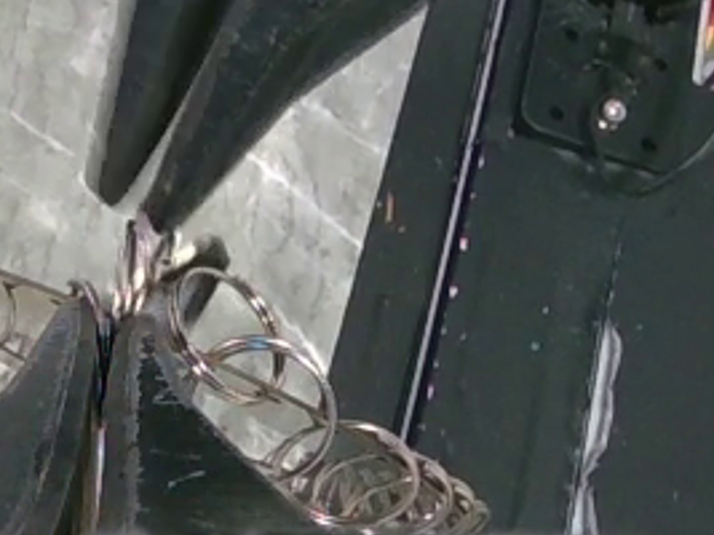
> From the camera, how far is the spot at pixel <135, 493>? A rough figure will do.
The spot at pixel <135, 493> has a depth from the camera of 8 cm.
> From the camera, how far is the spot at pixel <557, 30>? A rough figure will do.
The spot at pixel <557, 30> has a depth from the camera of 46 cm.
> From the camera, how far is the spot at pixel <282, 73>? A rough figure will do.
The spot at pixel <282, 73> has a depth from the camera of 15 cm.
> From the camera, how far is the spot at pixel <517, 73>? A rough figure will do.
The spot at pixel <517, 73> has a depth from the camera of 46 cm.
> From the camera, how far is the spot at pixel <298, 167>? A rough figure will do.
The spot at pixel <298, 167> has a depth from the camera of 42 cm.
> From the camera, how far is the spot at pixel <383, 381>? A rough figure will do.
The spot at pixel <383, 381> has a depth from the camera of 41 cm.
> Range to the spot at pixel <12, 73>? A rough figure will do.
In this image, the depth of the spot at pixel <12, 73> is roughly 40 cm.
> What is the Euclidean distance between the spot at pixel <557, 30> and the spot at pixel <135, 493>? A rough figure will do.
The real-world distance between the spot at pixel <557, 30> and the spot at pixel <135, 493> is approximately 41 cm.
